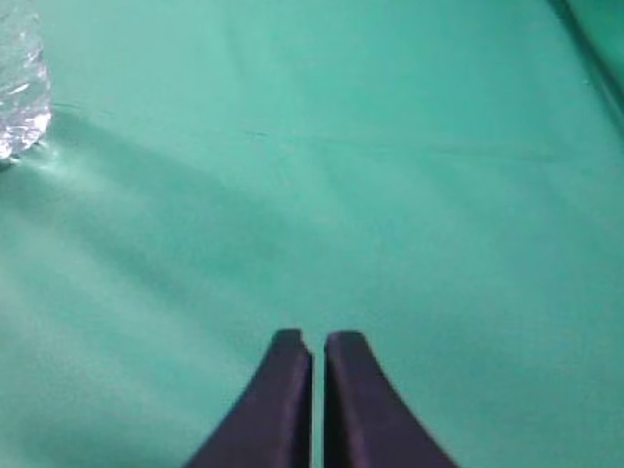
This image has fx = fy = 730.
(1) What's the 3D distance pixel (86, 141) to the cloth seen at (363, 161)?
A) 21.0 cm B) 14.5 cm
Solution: B) 14.5 cm
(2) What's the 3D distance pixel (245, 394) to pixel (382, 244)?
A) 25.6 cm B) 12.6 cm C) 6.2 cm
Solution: A) 25.6 cm
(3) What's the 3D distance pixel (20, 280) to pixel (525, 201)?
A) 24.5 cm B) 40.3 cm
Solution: A) 24.5 cm
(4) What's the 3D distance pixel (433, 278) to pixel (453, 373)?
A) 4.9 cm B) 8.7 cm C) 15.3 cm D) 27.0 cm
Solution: A) 4.9 cm
